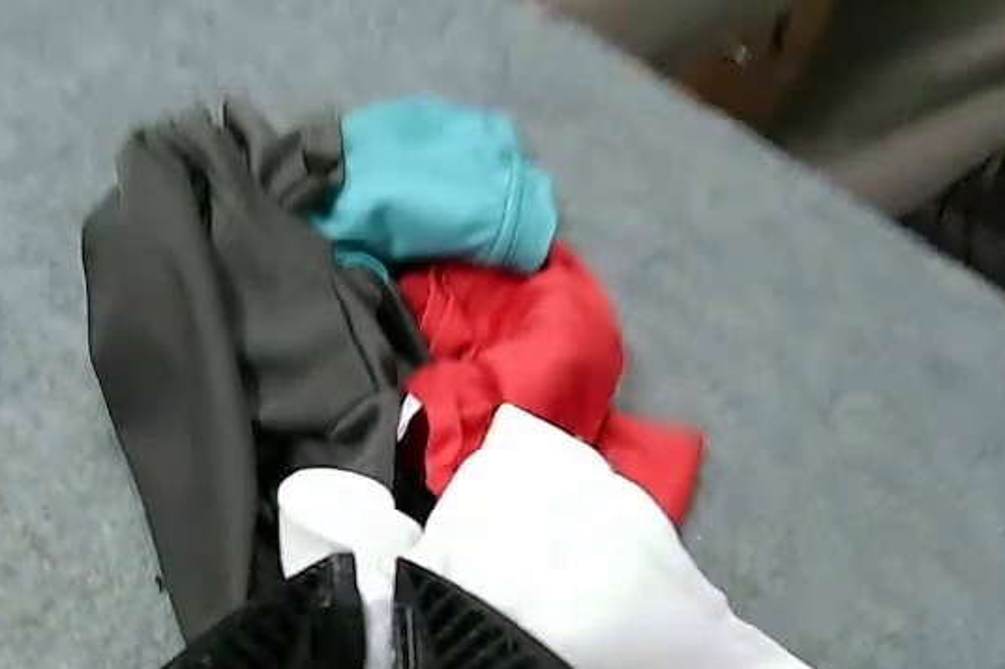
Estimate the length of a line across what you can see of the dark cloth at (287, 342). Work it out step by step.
Physical span ~ 13.9 cm
Edges: (108, 402), (399, 306)
Apparent span = sqrt((399 - 108)**2 + (402 - 306)**2) = 306 px
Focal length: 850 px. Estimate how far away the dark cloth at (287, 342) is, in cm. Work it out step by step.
Depth = focal length * physical span / apparent span = 850 * 13.9 / 306 = 38.6 cm
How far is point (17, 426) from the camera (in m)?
0.390
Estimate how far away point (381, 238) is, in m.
0.401
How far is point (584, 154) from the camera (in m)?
0.476
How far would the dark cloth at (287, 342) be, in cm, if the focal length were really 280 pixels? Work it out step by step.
Depth = focal length * physical span / apparent span = 280 * 13.9 / 306 = 12.7 cm
